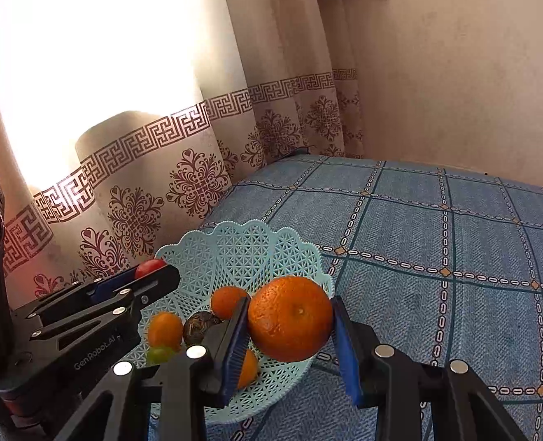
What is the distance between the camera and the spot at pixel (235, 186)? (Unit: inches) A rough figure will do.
About 19 inches.
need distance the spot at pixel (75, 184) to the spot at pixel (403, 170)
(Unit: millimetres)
About 521 millimetres.
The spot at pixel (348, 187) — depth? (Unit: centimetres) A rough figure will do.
About 39 centimetres.
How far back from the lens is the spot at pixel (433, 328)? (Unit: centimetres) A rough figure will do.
About 18 centimetres.
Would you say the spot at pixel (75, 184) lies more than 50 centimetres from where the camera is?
No.
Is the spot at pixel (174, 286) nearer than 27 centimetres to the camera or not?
Yes.
